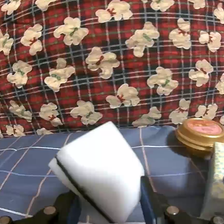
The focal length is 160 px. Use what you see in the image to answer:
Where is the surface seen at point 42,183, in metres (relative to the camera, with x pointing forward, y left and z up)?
(0.230, 0.120, -0.117)

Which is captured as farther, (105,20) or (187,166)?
(105,20)

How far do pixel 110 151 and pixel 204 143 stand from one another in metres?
0.227

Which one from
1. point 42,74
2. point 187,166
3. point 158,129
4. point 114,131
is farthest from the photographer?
point 158,129

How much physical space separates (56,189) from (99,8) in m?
0.372

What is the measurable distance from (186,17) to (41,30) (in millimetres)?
339

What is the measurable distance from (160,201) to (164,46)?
1.115 feet

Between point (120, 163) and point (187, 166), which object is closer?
point (120, 163)

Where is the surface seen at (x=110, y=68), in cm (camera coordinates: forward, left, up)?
(35.2, 0.3, 10.1)

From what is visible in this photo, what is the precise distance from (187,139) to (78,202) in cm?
24.8

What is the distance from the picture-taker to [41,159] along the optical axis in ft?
0.997

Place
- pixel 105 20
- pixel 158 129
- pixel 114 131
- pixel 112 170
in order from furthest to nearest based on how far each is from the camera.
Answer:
pixel 158 129
pixel 105 20
pixel 114 131
pixel 112 170

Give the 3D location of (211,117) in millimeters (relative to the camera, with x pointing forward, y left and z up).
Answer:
(409, -298, -5)

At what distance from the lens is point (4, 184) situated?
0.223 meters

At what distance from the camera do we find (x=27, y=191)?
21.0 cm

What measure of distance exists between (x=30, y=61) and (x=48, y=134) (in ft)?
0.708

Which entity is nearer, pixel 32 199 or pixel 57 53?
pixel 32 199

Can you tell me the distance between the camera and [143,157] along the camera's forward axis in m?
0.290

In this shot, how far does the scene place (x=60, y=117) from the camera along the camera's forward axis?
40.2 cm

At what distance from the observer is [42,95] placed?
0.372m

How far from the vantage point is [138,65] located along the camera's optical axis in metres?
0.351

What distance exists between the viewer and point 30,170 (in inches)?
10.47

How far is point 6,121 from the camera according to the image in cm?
42.8
